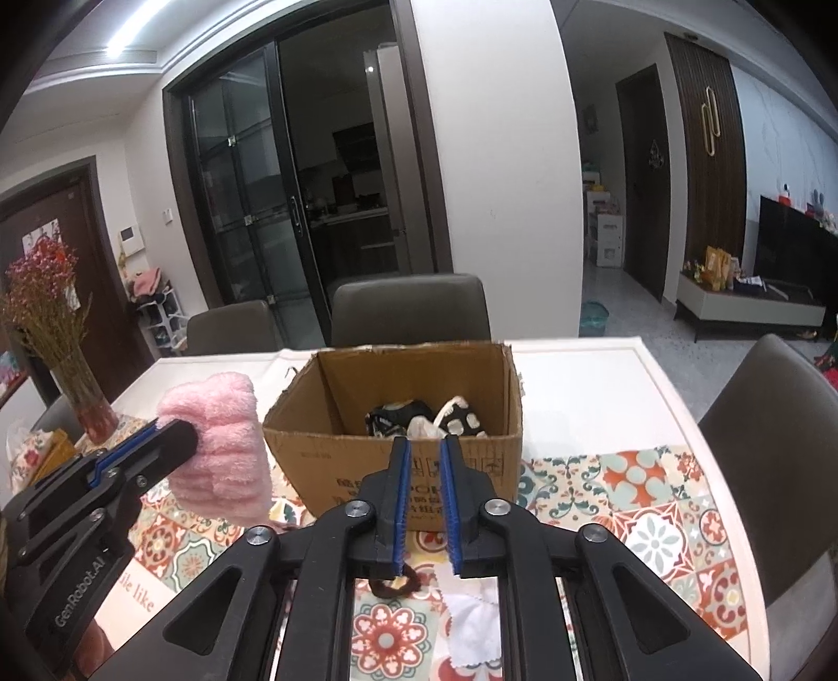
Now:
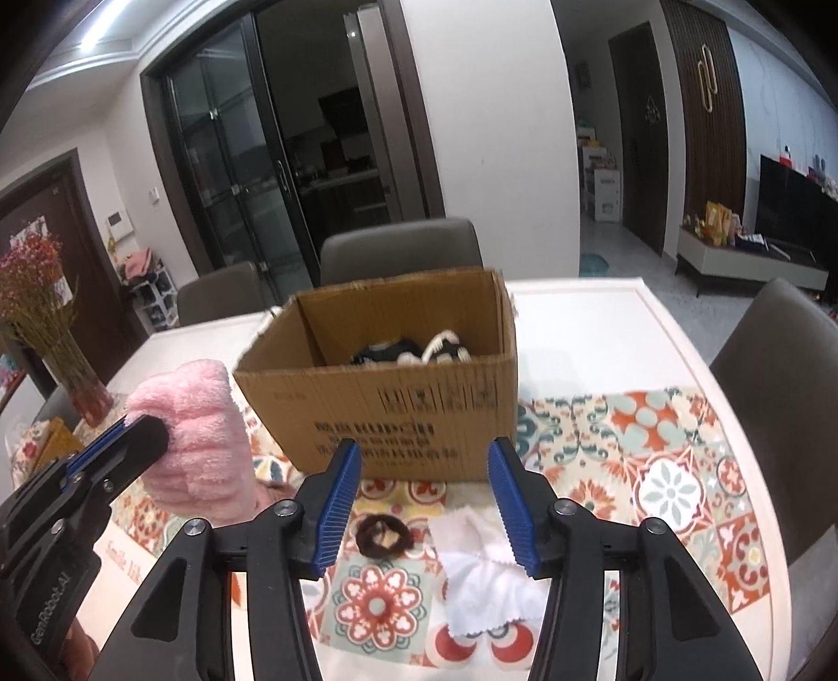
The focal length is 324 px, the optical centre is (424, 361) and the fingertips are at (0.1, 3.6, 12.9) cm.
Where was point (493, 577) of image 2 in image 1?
[491, 617]
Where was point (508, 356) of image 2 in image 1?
[515, 434]
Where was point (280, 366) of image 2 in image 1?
[308, 428]
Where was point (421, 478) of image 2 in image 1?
[429, 529]
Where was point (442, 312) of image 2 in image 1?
[454, 379]
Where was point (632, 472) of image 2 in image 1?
[620, 526]
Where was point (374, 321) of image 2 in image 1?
[389, 383]
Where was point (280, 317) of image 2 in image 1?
[302, 373]
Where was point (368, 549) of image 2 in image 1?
[379, 590]
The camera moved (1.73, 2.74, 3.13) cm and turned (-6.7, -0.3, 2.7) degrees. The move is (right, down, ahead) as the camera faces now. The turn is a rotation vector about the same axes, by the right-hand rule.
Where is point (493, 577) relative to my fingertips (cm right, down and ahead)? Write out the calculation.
Same point in image 1: (491, 617)
Lens distortion: too large to triangulate
Estimated depth ≈ 22.1 cm
Right of the camera ≈ 5.8 cm
Down from the camera ≈ 18.1 cm
From the fingertips = (right, down, depth) - fingertips = (5.8, 18.1, 22.1) - (0.1, 3.6, 12.9) = (5.7, 14.5, 9.2) cm
Would the fingertips close on that exact spot? no
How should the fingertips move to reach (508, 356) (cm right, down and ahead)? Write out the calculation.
Same point in image 1: (515, 434)
Lens distortion: too large to triangulate
Estimated depth ≈ 19.7 cm
Right of the camera = (x - centre x) × depth / focal length = (508 - 424) × 19.7 / 324 = 5.1 cm
Down from the camera = (y - centre y) × depth / focal length = (356 - 361) × 19.7 / 324 = -0.3 cm
From the fingertips = (right, down, depth) - fingertips = (5.1, -0.3, 19.7) - (0.1, 3.6, 12.9) = (5.0, -3.9, 6.8) cm
Would the fingertips close on that exact spot? no
